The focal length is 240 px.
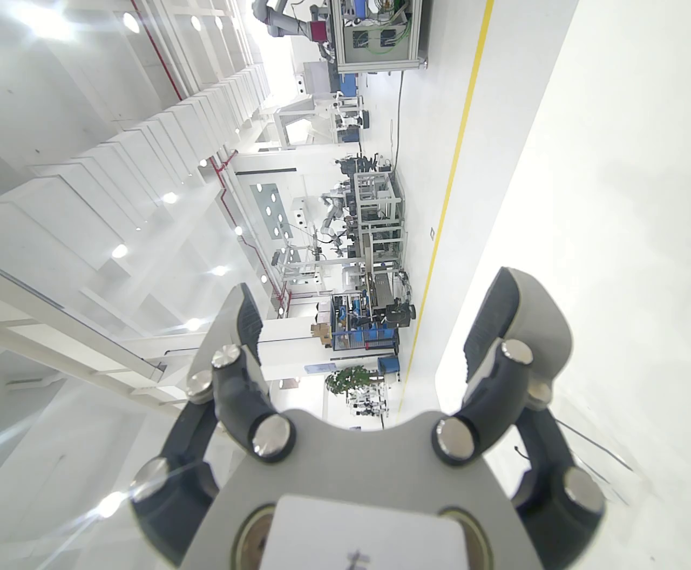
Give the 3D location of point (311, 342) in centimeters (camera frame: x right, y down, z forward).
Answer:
(-126.8, 175.9, 557.2)

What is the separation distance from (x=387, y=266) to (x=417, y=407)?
102.20 inches

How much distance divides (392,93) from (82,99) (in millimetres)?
4376

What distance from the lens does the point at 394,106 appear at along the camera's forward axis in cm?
382.6

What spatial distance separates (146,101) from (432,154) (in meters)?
4.84

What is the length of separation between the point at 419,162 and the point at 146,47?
4920 millimetres

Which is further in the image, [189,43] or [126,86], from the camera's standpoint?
[189,43]

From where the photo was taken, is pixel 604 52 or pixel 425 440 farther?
pixel 604 52

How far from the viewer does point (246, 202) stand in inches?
250.66

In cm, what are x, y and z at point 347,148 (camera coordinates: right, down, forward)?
(-46.5, -297.1, 603.3)

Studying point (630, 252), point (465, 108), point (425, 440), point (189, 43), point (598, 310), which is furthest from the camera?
point (189, 43)

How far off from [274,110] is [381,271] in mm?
5247

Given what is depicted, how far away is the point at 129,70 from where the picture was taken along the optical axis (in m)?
3.75

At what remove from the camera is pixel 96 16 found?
3284mm

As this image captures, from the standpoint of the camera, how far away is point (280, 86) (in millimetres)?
6035

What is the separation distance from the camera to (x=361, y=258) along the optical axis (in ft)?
15.30

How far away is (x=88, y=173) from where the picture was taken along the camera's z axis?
9.533 ft

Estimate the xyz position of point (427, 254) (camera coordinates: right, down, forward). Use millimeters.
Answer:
(787, -158, 3117)

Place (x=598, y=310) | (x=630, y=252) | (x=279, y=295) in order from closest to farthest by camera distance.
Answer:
1. (x=630, y=252)
2. (x=598, y=310)
3. (x=279, y=295)

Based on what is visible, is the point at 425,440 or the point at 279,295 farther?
the point at 279,295

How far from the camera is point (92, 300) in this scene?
3294mm

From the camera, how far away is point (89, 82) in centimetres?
332.9

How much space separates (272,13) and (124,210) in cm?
307.5
